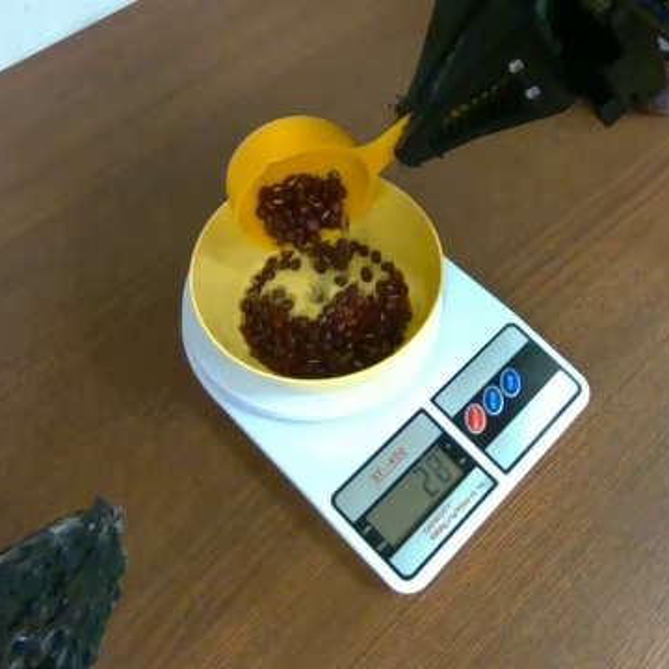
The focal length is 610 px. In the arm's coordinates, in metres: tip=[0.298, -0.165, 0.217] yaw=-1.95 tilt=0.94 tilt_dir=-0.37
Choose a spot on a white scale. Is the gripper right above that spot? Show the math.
White scale: at (407, 467)
Going straight down, the gripper lands at: (411, 617)
Error right in the picture ≈ -0.003 m
Error up in the picture ≈ 0.069 m
Picture right, in the arm's axes = (cos(yaw), sin(yaw)) = (cos(-1.95), sin(-1.95)) = (-0.370, -0.929)
Picture up, in the arm's axes = (-sin(yaw), cos(yaw)) = (0.929, -0.370)
Move = error right × picture right + error up × picture up = -0.003 × (-0.370, -0.929) + 0.069 × (0.929, -0.370) = (0.065, -0.023) m
Target = tip + move = (0.298, -0.165) + (0.065, -0.023) = (0.363, -0.188) m
Length of the move = √(0.065² + (-0.023)²) = 0.069 m
Lined up (within 0.02 m)? 0.069 ≥ 0.02, so no
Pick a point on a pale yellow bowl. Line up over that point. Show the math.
Pale yellow bowl: at (227, 261)
Going straight down, the gripper lands at: (411, 617)
Error right in the picture ≈ -0.096 m
Error up in the picture ≈ 0.162 m
Picture right, in the arm's axes = (cos(yaw), sin(yaw)) = (cos(-1.95), sin(-1.95)) = (-0.370, -0.929)
Picture up, in the arm's axes = (-sin(yaw), cos(yaw)) = (0.929, -0.370)
Move = error right × picture right + error up × picture up = -0.096 × (-0.370, -0.929) + 0.162 × (0.929, -0.370) = (0.186, 0.029) m
Target = tip + move = (0.298, -0.165) + (0.186, 0.029) = (0.484, -0.136) m
Length of the move = √(0.186² + 0.029²) = 0.188 m
Lined up before the move (within 0.02 m)? 0.188 ≥ 0.02, so no
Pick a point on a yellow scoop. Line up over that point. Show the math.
Yellow scoop: at (301, 145)
Going straight down, the gripper lands at: (411, 617)
Error right in the picture ≈ -0.047 m
Error up in the picture ≈ 0.171 m
Picture right, in the arm's axes = (cos(yaw), sin(yaw)) = (cos(-1.95), sin(-1.95)) = (-0.370, -0.929)
Picture up, in the arm's axes = (-sin(yaw), cos(yaw)) = (0.929, -0.370)
Move = error right × picture right + error up × picture up = -0.047 × (-0.370, -0.929) + 0.171 × (0.929, -0.370) = (0.176, -0.020) m
Target = tip + move = (0.298, -0.165) + (0.176, -0.020) = (0.474, -0.185) m
Length of the move = √(0.176² + (-0.020)²) = 0.177 m
Lined up before the move (within 0.02 m)? 0.177 ≥ 0.02, so no
